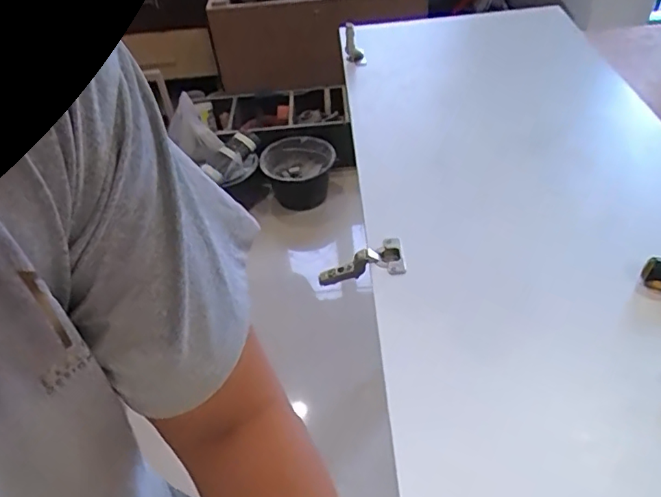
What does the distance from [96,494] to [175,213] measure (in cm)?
16.9

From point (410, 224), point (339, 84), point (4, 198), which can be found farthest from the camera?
point (339, 84)

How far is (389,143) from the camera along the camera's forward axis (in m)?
1.313

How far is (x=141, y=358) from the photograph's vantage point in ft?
0.927

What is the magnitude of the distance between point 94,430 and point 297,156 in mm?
1784

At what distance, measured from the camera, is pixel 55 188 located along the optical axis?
0.222 meters

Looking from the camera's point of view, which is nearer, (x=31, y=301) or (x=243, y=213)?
(x=31, y=301)

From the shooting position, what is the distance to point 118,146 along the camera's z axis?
24.3cm

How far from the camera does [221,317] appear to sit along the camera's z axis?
0.309 metres

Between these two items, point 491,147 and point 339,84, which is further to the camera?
point 339,84

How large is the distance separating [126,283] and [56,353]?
43 millimetres

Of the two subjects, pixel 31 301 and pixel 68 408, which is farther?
pixel 68 408

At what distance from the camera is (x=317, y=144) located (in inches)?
78.02

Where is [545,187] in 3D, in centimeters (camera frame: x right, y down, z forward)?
(38.3, -10.8, 96.8)

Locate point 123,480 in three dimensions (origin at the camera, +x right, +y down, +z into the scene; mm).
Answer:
(-127, 143, 335)

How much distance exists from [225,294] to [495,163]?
92.3cm

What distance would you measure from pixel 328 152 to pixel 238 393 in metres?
1.719

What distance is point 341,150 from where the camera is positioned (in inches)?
77.66

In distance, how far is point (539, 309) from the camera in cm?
107.1

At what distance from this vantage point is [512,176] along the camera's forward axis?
106.0cm

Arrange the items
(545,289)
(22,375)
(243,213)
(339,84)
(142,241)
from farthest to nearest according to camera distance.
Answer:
(339,84)
(545,289)
(243,213)
(142,241)
(22,375)

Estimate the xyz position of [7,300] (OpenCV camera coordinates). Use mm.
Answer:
(-127, 20, 214)

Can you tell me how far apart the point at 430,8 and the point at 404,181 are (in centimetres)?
115.1
